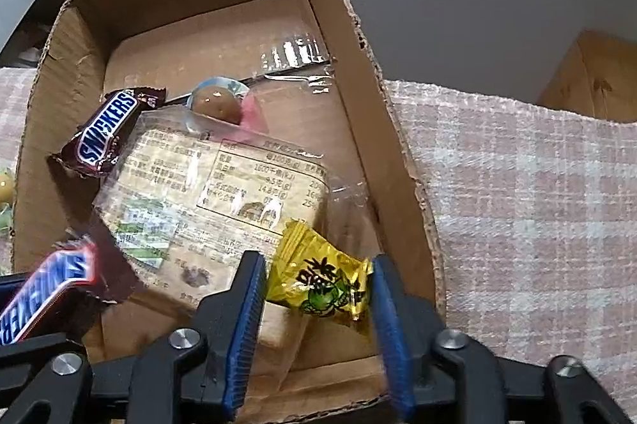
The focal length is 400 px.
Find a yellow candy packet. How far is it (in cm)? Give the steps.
Location: (312, 278)
Endpoints: (313, 315), (336, 249)
Size in the image = √((336 - 313)² + (315 - 249)²) = 70 px
Physical size ≈ 2.2 cm
Distance = focal length × physical size / size in the image = 400 × 2.2 / 70 = 12.6 cm
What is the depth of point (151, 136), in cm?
17.8
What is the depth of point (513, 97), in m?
0.754
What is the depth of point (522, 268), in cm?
17.4
